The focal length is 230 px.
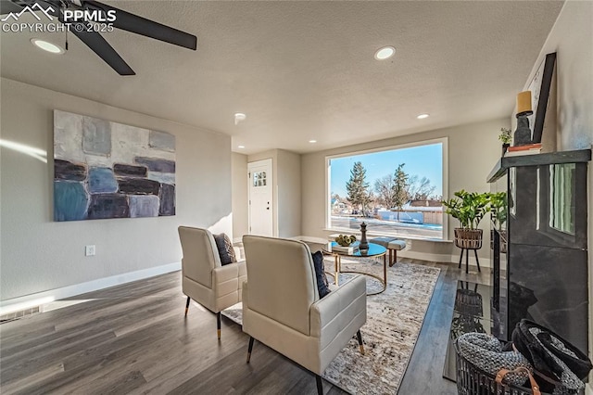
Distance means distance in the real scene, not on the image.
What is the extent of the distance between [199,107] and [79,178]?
5.69 ft

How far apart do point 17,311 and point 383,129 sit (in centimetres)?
548

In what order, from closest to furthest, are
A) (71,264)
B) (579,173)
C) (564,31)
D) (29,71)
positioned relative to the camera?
(579,173)
(564,31)
(29,71)
(71,264)

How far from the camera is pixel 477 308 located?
2.45 m

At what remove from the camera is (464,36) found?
181 cm

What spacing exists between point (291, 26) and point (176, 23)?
0.83m

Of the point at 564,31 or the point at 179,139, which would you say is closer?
the point at 564,31

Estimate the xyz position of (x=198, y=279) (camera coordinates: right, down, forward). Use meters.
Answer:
(-0.90, 0.76, 2.14)

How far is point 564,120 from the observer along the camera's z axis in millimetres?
1613

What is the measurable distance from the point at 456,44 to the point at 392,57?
0.48 metres

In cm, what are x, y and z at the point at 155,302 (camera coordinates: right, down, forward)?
(-162, 121, 266)

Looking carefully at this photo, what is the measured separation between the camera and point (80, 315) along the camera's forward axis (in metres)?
2.39

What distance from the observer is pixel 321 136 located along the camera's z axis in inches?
186

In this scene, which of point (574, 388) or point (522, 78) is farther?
point (522, 78)

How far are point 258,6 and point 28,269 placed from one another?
360cm

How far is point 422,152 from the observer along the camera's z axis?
14.9 feet

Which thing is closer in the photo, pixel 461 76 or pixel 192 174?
pixel 461 76

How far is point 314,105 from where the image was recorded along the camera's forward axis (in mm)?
3129

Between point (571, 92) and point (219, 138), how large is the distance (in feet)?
14.6

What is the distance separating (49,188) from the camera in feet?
9.00

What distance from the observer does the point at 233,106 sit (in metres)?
3.14

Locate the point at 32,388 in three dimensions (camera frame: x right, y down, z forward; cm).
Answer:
(-168, 122, 148)

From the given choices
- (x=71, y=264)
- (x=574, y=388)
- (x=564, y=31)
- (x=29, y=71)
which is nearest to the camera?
(x=574, y=388)
